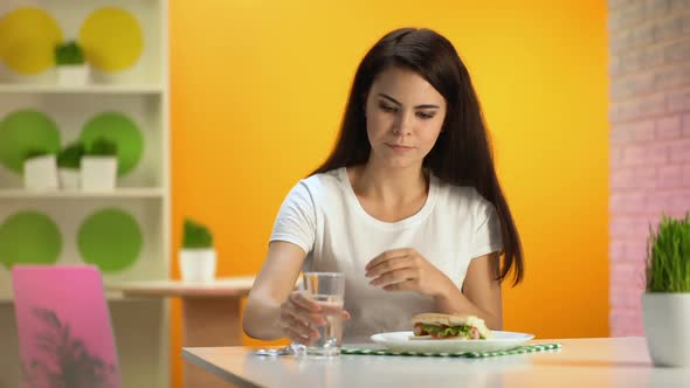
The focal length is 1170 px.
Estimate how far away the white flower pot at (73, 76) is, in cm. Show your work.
Opposite edges: (57, 76), (90, 74)
Physical span ≈ 13.3 cm
Apparent span = √((90 - 57)² + (76 - 74)²) = 33 px
Depth = focal length × physical span / apparent span = 1170 × 13.3 / 33 = 471.5 cm
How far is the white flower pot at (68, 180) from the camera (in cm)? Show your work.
Opposite edges: (68, 168), (68, 190)
Physical span ≈ 8.8 cm
Apparent span = 190 - 168 = 22 px
Depth = focal length × physical span / apparent span = 1170 × 8.8 / 22 = 468.0 cm
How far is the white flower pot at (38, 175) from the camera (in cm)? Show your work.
Opposite edges: (41, 155), (41, 192)
Physical span ≈ 14.3 cm
Apparent span = 192 - 155 = 37 px
Depth = focal length × physical span / apparent span = 1170 × 14.3 / 37 = 452.2 cm
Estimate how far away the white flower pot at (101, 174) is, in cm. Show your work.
Opposite edges: (79, 174), (117, 174)
Physical span ≈ 14.7 cm
Apparent span = 117 - 79 = 38 px
Depth = focal length × physical span / apparent span = 1170 × 14.7 / 38 = 452.6 cm
